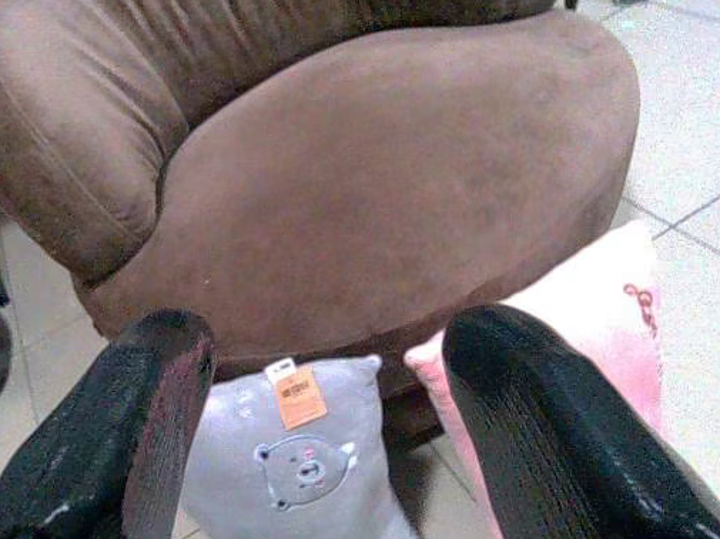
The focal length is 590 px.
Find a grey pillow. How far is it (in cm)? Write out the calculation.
Location: (308, 512)
Endpoints: (203, 533), (389, 477)
Size in pixels = √((389 - 203)² + (533 - 477)²) = 194 px
Physical size ≈ 20.6 cm
Depth = focal length · physical size / size in pixels = 590 · 20.6 / 194 = 62.6 cm
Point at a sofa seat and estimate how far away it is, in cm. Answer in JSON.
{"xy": [394, 197], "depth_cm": 63.8}
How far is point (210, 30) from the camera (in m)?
0.866
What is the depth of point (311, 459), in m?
0.562
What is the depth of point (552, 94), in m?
0.694
